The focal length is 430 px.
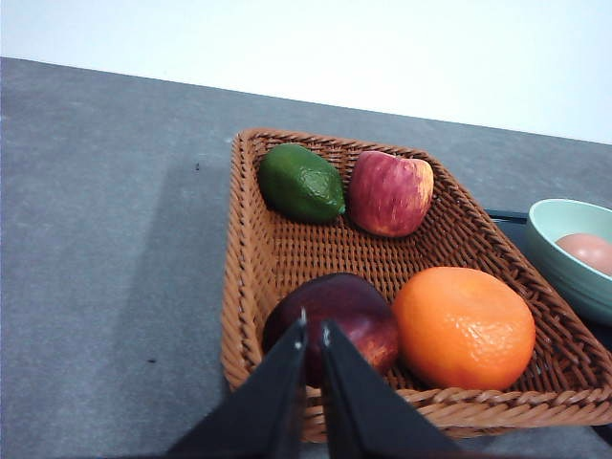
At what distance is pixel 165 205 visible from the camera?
1.247 ft

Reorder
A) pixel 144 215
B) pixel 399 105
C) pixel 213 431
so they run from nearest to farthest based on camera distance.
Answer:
1. pixel 213 431
2. pixel 144 215
3. pixel 399 105

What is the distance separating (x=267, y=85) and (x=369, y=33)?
17.9 cm

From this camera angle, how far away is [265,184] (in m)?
0.36

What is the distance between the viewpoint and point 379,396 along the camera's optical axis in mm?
84

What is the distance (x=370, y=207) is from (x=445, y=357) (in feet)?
0.51

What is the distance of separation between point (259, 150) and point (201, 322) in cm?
17.6

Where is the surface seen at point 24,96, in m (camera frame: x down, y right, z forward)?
(-0.159, -0.352, 0.522)

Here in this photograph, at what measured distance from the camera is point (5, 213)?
1.080 ft

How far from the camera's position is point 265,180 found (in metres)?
0.36

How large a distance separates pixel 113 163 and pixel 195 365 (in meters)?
0.26

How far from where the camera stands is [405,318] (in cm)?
23.6

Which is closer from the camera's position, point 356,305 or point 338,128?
point 356,305

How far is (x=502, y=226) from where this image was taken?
465 millimetres

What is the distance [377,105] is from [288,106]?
0.16m

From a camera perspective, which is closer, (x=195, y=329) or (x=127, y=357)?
(x=127, y=357)

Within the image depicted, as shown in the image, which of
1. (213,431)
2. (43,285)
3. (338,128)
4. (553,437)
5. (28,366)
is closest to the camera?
(213,431)

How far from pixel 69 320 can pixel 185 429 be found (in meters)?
0.10

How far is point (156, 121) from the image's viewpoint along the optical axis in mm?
533

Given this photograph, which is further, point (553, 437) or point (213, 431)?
point (553, 437)

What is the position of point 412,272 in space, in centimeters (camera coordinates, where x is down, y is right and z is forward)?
(3.5, 7.5, 34.7)

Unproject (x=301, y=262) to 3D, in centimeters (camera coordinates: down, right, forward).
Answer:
(2.6, -1.3, 32.8)

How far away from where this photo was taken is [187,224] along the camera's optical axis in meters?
0.36
